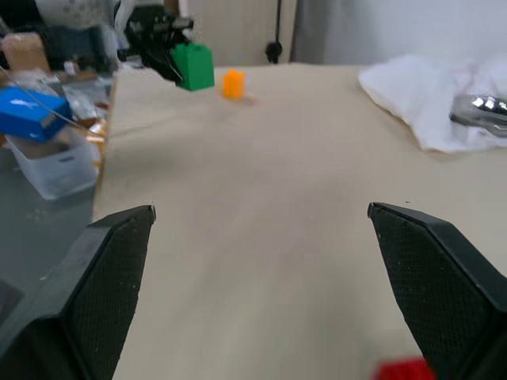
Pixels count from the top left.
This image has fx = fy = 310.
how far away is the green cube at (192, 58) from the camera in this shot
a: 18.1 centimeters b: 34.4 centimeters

b

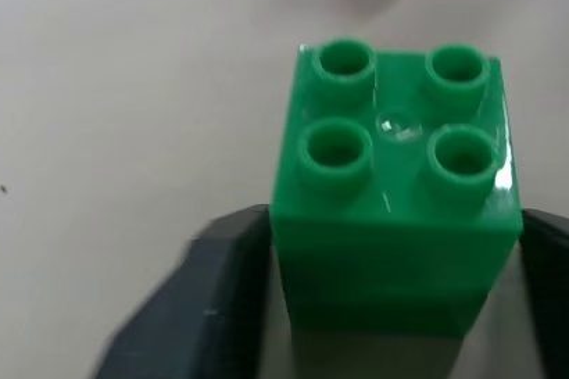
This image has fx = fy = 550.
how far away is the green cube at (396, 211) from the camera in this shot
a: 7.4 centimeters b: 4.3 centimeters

a

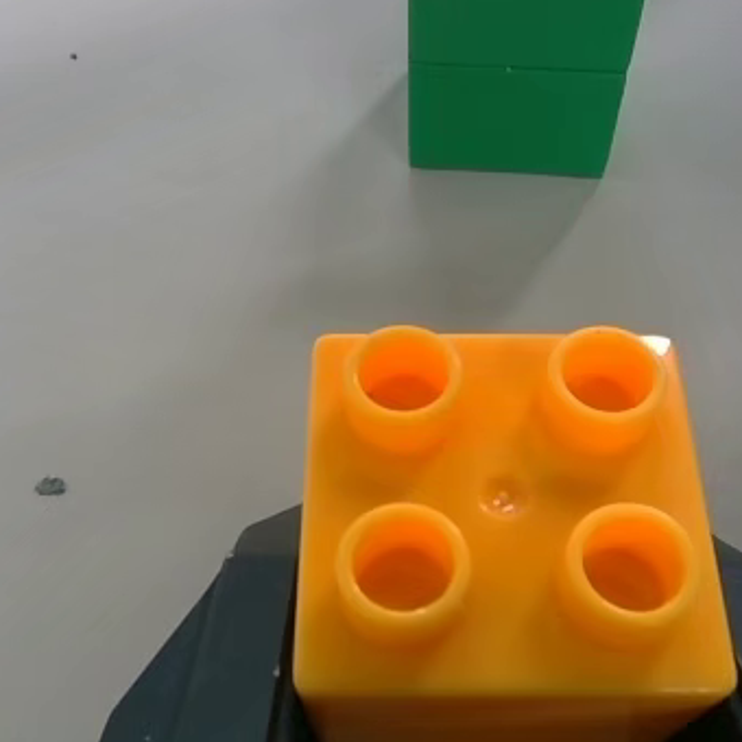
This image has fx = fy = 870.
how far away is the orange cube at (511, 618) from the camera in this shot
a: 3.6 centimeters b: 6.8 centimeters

b

